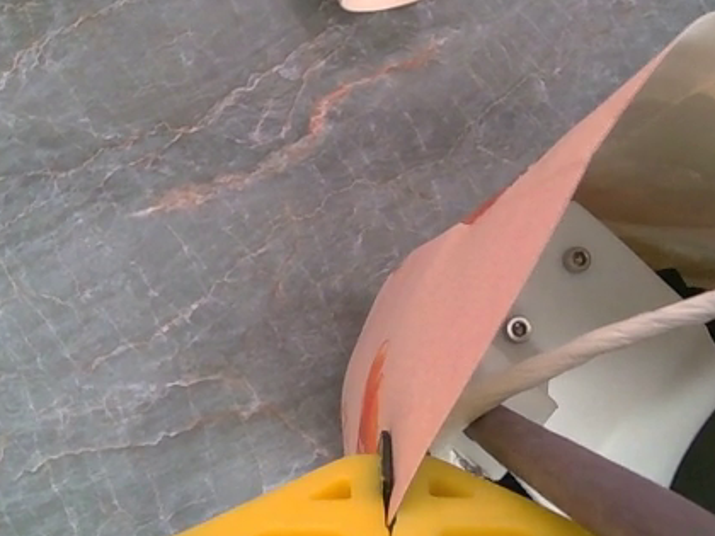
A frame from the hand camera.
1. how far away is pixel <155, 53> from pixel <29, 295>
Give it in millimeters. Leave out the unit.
125
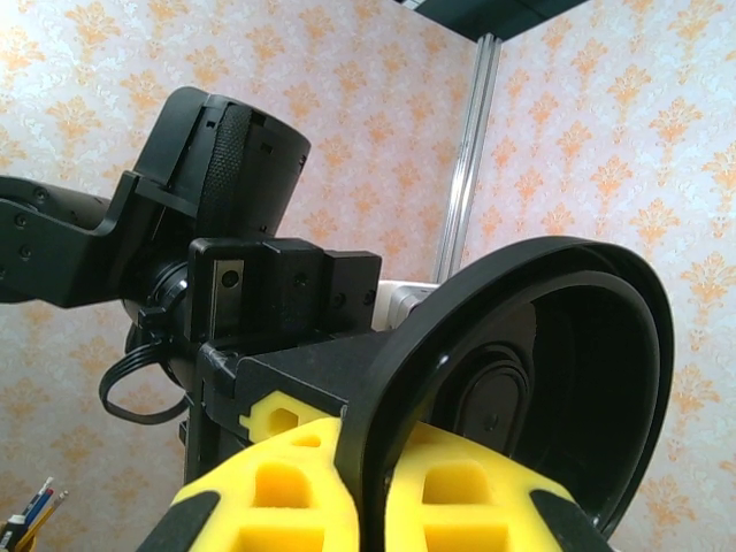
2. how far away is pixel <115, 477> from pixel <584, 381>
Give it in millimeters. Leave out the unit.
718
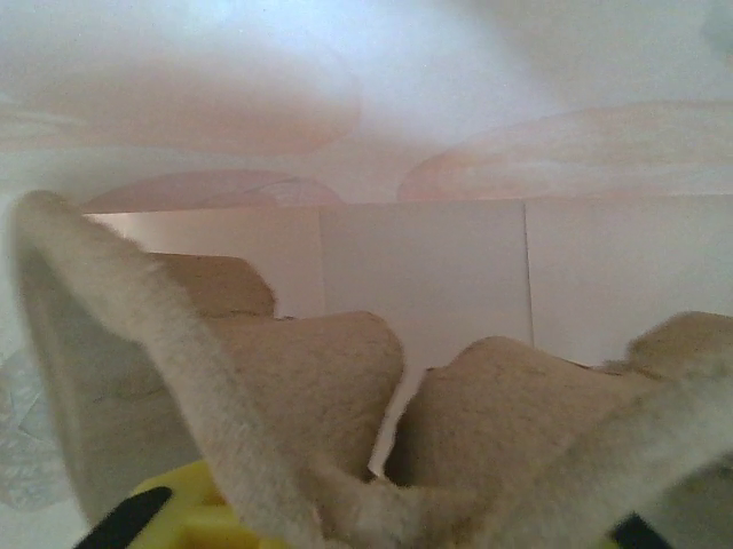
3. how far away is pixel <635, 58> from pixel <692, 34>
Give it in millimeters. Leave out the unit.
18
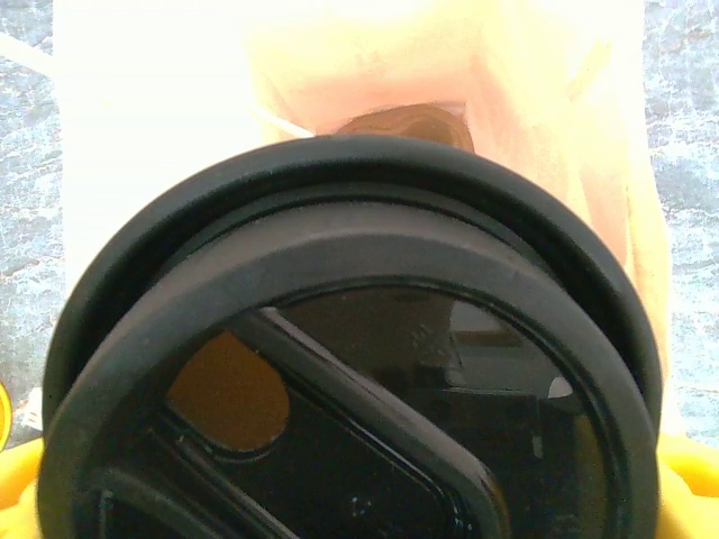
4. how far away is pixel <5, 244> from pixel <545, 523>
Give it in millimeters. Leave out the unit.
507
